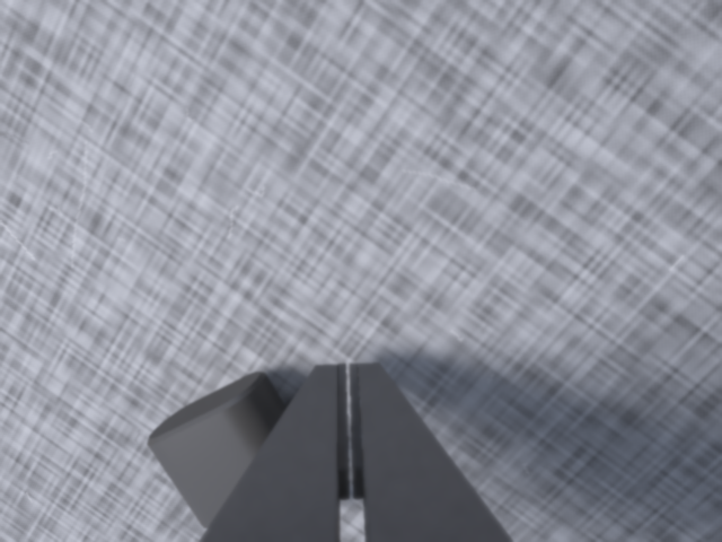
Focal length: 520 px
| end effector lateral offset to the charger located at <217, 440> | 35 mm left. |
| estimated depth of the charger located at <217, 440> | 136 mm. |
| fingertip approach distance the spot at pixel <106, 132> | 40 mm. |
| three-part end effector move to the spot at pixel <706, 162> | 86 mm right; 55 mm up; 10 mm forward. |
